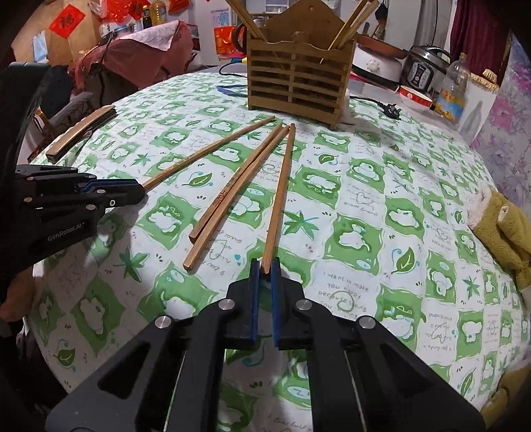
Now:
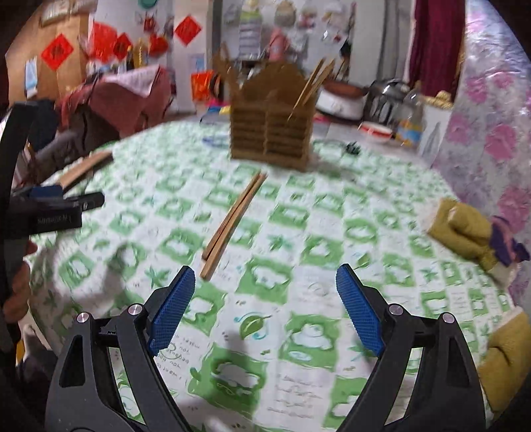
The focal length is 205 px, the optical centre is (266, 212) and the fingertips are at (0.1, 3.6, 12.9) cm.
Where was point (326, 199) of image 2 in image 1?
[363, 167]
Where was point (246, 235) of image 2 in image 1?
[253, 207]
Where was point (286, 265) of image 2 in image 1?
[303, 259]
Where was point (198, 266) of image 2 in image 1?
[183, 251]
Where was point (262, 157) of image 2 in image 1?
[286, 107]
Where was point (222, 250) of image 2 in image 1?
[218, 228]
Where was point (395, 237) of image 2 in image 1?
[441, 230]
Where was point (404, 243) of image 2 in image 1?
[451, 240]
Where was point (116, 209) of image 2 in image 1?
[105, 171]
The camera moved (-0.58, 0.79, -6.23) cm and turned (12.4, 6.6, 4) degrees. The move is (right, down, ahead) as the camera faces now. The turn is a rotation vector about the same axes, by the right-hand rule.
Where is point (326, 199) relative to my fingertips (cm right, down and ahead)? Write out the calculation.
In image 1: (363, 167)
Lens distortion: too large to triangulate
Depth by eye ≈ 28.2 cm
Right of the camera ≈ 8.6 cm
Down from the camera ≈ -1.8 cm
Offset = (right, down, depth) − fingertips = (8.6, -1.8, 28.2) − (0.1, 3.6, 12.9) = (8.5, -5.4, 15.3) cm
Is that point where the fingertips would close? no
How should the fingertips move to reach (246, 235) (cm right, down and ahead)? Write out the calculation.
In image 1: (253, 207)
Lens distortion: small
With the camera's turn undone = (253, 207) rotated by (-12.4, -6.6, -4) degrees = (230, 254)
Parallax in y = 254 − 235 = 19 px
Pixels from centre = 254 − 212 = 42 px
Depth = (focal length × move down − pixels from centre × move ahead) ÷ parallax = (205 × 0.79 − 42 × (-6.23)) ÷ 19 = (161.95 − (-261.66)) ÷ 19 = 423.61 ÷ 19 = 22.3 cm
Right of the camera = (x − centre x) × depth ÷ focal length = (246 − 266) × 22.3 ÷ 205 = -2.2 cm
Down from the camera = (y − centre y) × depth ÷ focal length = (235 − 212) × 22.3 ÷ 205 = 2.5 cm
Offset = (right, down, depth) − fingertips = (-2.2, 2.5, 22.3) − (0.1, 3.6, 12.9) = (-2.3, -1.1, 9.4) cm
Is that point where the fingertips would close? no
